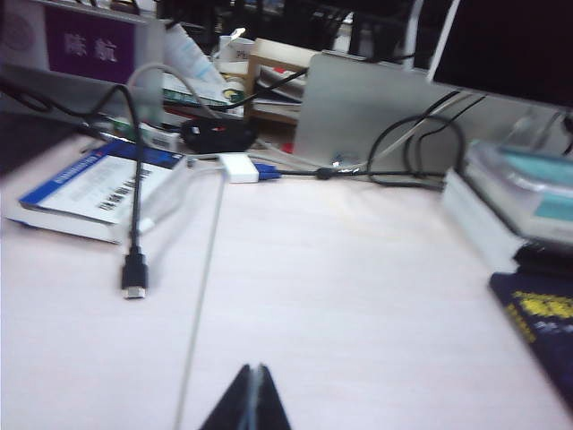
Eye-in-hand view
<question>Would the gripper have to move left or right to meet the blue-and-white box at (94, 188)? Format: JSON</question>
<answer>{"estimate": "left"}</answer>
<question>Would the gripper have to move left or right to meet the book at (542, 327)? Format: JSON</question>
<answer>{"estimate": "right"}</answer>
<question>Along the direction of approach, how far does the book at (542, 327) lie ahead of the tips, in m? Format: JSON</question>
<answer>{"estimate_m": 0.206}</answer>
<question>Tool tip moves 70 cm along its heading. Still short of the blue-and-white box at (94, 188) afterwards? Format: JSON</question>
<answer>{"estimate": false}</answer>
